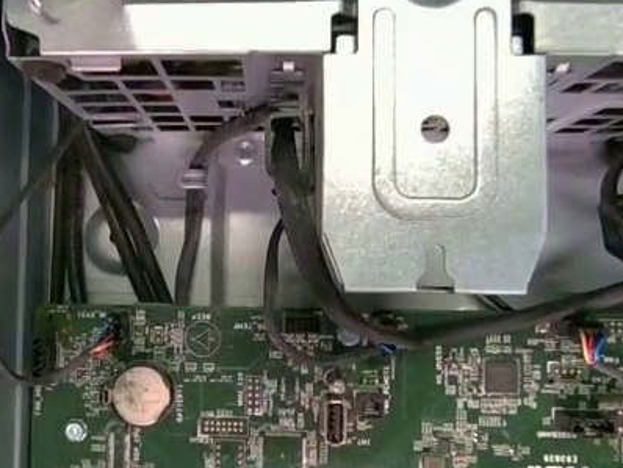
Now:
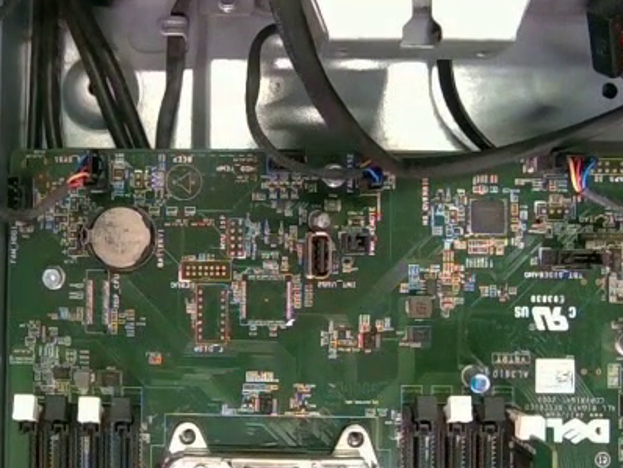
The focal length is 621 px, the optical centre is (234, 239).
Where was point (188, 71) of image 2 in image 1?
[207, 218]
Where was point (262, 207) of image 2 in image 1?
[278, 364]
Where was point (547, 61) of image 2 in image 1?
[561, 214]
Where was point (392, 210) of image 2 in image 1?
[405, 369]
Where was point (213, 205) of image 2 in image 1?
[231, 362]
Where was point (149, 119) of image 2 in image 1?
[168, 266]
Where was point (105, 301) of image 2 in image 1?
[126, 454]
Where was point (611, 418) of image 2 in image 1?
out of view
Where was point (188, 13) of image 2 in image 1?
[207, 164]
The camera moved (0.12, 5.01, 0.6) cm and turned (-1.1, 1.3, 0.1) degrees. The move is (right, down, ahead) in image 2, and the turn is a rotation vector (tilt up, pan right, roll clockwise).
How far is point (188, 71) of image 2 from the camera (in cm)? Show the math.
Match in image 1: (207, 218)
Lens distortion: small
Without the rotation = (207, 218) rotated by (1.1, -1.3, -0.1) degrees = (193, 206)
Parallax in y = 206 − 71 = 135 px
Pixels from centre = 206 − 239 = -33 px
Depth = (focal length × move down − pixels from centre × move ahead) ÷ parallax = (621 × 5.01 − (-33) × 0.6) ÷ 135 = (3111.21 − (-19.8)) ÷ 135 = 3131.01 ÷ 135 = 23.2 cm
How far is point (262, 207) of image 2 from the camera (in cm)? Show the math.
Match in image 1: (278, 364)
Lens distortion: small
Without the rotation = (278, 364) rotated by (1.1, -1.3, -0.1) degrees = (264, 351)
Parallax in y = 351 − 207 = 144 px
Pixels from centre = 351 − 239 = 112 px
Depth = (focal length × move down − pixels from centre × move ahead) ÷ parallax = (621 × 5.01 − 112 × 0.6) ÷ 144 = (3111.21 − 67.2) ÷ 144 = 3044.01 ÷ 144 = 21.1 cm
